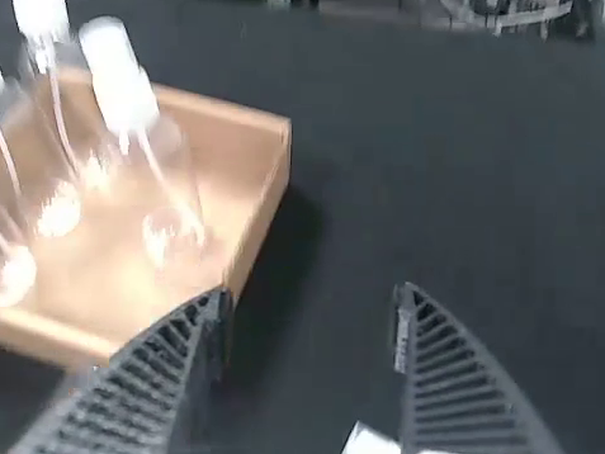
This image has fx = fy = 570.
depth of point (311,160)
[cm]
33.6
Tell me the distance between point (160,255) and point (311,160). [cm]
10.2
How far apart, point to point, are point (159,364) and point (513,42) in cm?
35.7
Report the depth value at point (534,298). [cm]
29.5
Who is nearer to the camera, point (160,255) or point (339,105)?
point (160,255)
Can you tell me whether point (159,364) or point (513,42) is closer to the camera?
point (159,364)
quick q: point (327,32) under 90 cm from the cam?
yes
